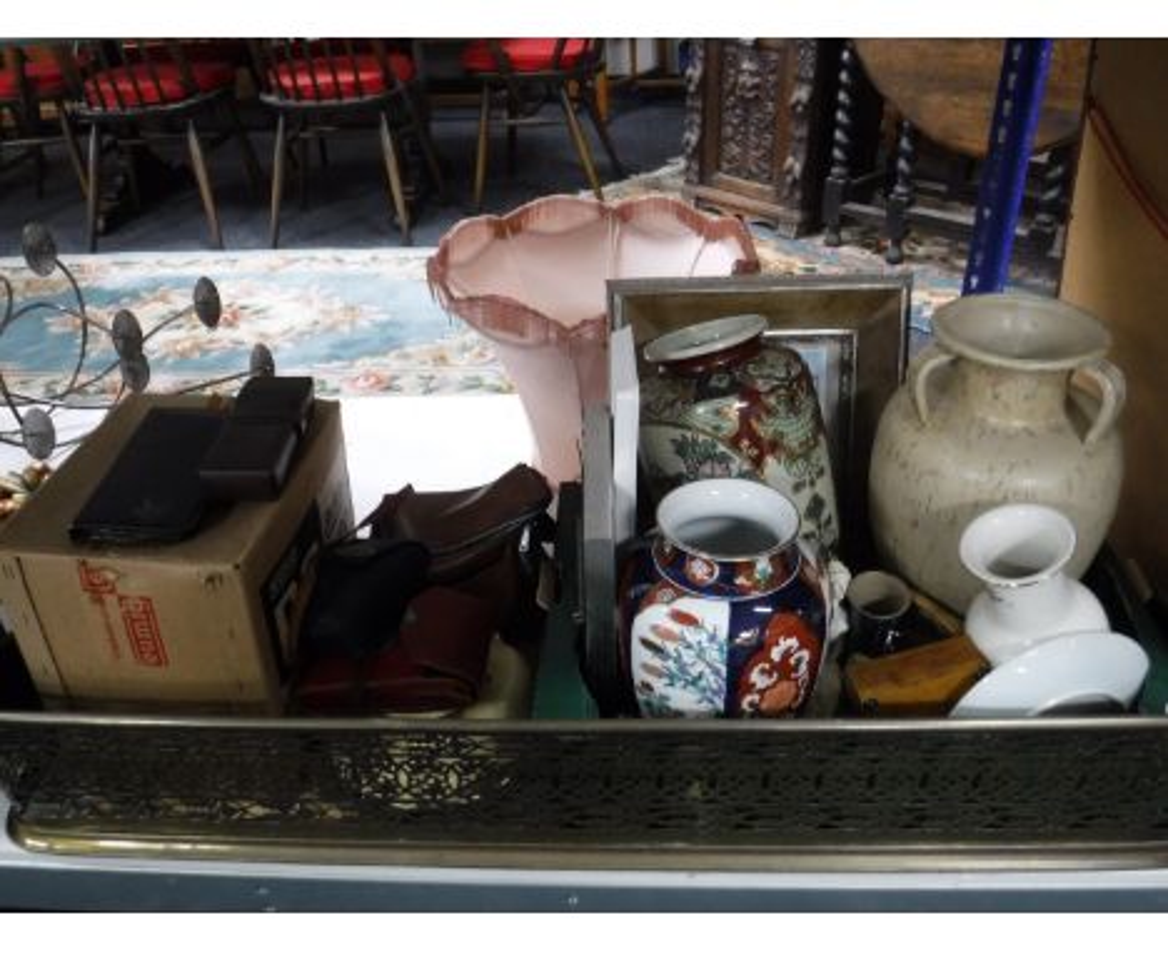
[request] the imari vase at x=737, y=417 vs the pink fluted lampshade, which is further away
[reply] The pink fluted lampshade lies farther out.
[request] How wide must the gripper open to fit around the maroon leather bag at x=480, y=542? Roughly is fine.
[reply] Somewhere near 0.2 m.
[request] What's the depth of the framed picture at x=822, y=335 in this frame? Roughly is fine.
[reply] 1.9 m, roughly.
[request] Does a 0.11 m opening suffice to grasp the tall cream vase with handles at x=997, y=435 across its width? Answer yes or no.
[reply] no
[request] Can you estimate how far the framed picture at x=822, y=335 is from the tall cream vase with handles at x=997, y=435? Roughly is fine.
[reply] Estimated: 0.3 m.
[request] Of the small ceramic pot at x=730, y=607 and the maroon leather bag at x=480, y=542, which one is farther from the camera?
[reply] The maroon leather bag lies farther out.
